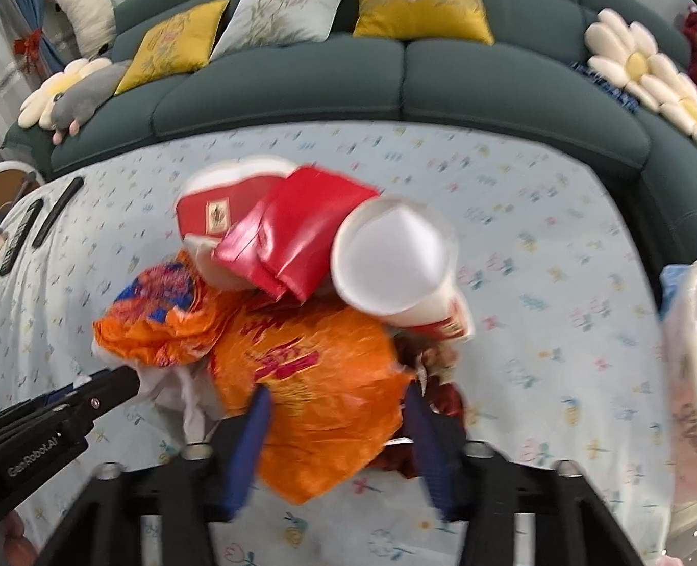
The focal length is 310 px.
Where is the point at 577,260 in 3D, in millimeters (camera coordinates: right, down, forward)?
(200, -25, 225)

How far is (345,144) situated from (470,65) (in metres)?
0.567

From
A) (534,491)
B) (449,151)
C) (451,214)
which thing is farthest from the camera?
(449,151)

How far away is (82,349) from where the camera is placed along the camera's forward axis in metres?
0.215

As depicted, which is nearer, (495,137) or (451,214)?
(451,214)

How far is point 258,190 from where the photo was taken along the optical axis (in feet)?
0.606

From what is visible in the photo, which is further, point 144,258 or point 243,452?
point 144,258

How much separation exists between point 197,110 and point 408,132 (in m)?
0.667

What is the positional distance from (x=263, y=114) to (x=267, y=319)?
0.713m

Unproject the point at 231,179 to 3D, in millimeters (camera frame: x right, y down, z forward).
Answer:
(-77, -71, 196)

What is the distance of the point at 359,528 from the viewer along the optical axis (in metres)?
0.137

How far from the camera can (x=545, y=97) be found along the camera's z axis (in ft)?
1.791

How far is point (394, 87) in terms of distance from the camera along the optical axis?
0.622m

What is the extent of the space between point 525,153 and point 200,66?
1.073 m

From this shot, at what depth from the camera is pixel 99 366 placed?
20.4cm

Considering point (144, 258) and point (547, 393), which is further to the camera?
point (144, 258)

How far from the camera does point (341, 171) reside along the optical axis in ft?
0.995

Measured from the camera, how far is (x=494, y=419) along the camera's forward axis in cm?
16.5

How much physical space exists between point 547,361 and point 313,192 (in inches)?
7.30

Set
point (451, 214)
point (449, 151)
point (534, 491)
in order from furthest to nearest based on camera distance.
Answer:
point (449, 151) > point (451, 214) > point (534, 491)

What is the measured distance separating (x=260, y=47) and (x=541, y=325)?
3.456ft

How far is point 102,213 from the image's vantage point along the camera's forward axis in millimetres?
326

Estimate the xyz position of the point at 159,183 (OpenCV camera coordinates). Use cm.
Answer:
(-23.7, -13.2, 33.6)
